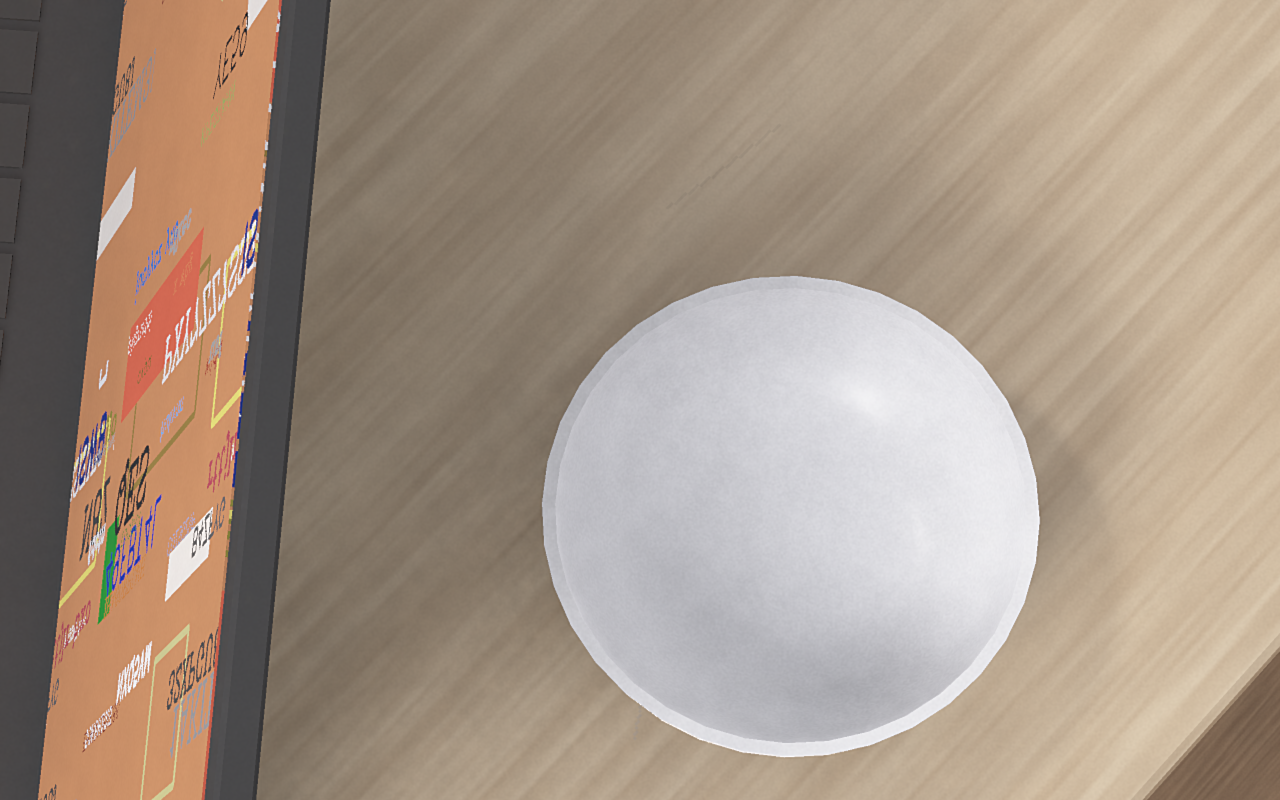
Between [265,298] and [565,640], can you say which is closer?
[265,298]

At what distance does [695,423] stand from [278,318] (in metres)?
0.226

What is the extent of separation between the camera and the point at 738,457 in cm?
100.3

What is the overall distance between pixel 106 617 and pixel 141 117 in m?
0.125

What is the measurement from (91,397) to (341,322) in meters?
0.072

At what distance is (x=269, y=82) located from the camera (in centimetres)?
81.6

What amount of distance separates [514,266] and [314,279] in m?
0.048

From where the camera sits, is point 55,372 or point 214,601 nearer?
point 214,601

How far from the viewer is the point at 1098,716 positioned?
990 millimetres

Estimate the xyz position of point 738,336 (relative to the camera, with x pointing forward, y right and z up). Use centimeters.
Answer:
(99.6, 2.3, 1.5)

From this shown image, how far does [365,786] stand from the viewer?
98.2cm

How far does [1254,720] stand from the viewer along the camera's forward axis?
1693 mm

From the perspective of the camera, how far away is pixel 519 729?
987mm

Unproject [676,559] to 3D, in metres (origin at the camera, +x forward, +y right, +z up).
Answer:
(0.995, 0.009, -0.038)

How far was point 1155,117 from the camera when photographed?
3.394 ft

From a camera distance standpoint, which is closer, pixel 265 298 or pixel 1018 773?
pixel 265 298

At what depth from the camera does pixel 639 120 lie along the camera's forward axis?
103.1cm
